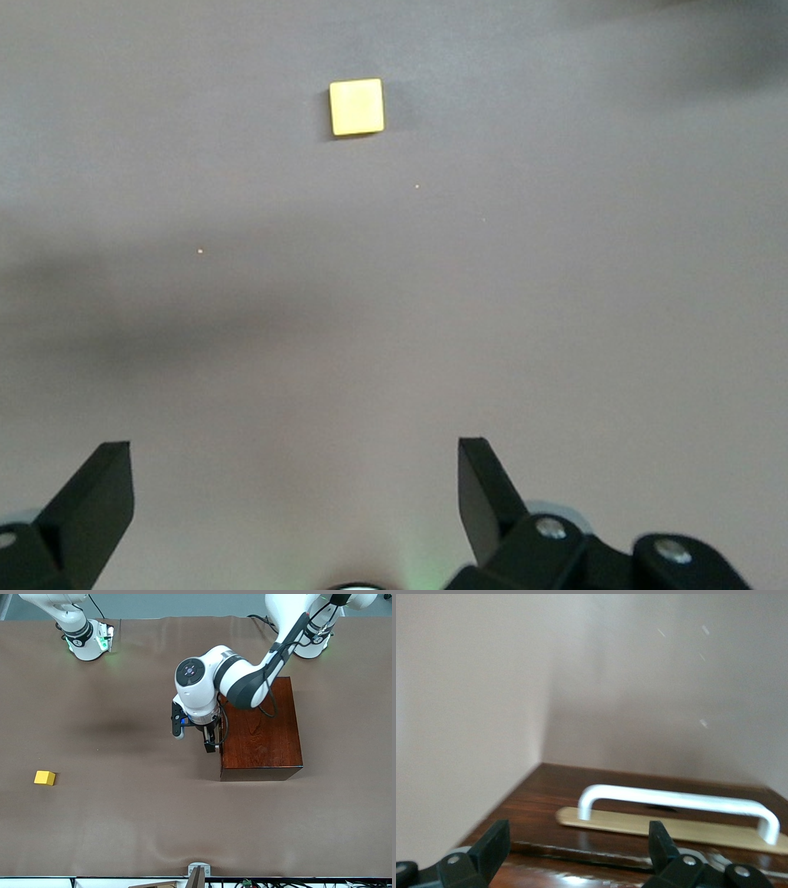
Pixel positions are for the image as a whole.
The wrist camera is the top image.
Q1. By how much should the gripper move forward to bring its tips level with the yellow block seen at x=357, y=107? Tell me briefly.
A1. Roughly 0.386m.

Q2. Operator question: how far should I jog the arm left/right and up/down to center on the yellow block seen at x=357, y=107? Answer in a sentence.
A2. Shift 0.038m right and 0.149m up.

